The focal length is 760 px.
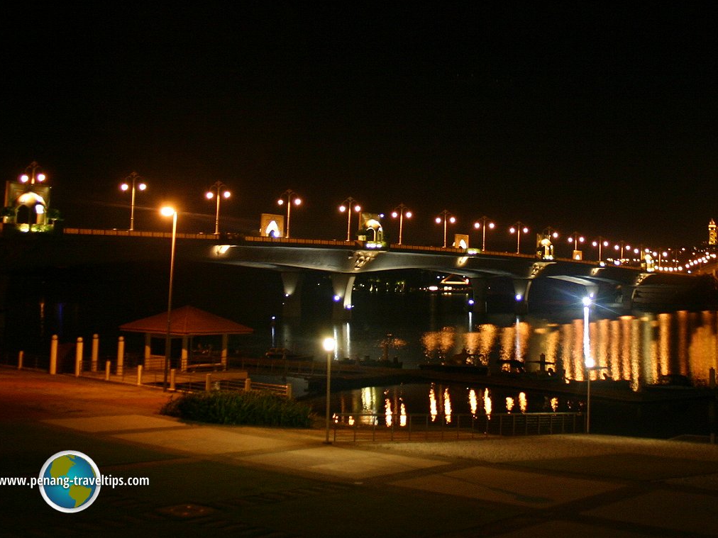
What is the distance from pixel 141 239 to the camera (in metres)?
73.1

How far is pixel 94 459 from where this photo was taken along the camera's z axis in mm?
14168

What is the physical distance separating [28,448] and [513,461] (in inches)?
388

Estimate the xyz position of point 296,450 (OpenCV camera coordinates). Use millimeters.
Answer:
(-1349, 3956, 16633)

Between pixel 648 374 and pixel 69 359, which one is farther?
pixel 648 374

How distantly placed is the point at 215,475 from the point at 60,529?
3.73 metres

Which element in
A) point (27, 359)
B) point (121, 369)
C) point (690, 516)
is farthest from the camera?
point (27, 359)

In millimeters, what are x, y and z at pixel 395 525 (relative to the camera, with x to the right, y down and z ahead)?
(503, 3528, 10463)

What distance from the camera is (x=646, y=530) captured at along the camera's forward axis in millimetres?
10220

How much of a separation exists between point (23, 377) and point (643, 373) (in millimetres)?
44947

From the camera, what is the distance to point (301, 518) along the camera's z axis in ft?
35.1

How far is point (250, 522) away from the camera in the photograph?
10.4 metres

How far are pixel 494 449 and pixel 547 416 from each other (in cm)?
1857

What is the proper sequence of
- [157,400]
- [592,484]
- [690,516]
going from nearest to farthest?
[690,516] → [592,484] → [157,400]

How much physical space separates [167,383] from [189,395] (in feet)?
26.7

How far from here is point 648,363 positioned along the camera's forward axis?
64510 mm

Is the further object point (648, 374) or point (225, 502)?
point (648, 374)

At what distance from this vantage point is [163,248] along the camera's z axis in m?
76.3

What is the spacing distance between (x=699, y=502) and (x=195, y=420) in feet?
43.0

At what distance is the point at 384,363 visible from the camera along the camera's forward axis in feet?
178

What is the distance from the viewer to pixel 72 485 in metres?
11.4

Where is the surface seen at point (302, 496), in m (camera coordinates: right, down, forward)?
(-0.89, 3.61, 12.11)
